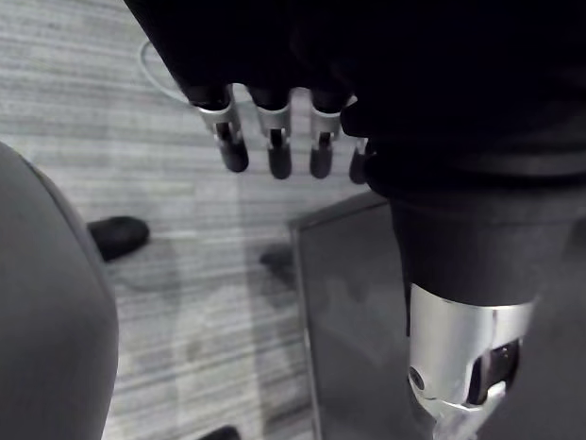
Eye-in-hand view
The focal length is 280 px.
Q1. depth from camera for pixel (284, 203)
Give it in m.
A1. 0.660 meters

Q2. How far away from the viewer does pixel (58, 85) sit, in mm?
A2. 532 millimeters

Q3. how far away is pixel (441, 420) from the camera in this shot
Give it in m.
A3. 0.070 meters

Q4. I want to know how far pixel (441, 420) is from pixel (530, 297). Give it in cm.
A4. 4.1 centimeters

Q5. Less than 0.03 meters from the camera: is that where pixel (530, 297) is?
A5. no

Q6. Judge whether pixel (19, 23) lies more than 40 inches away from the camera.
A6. no

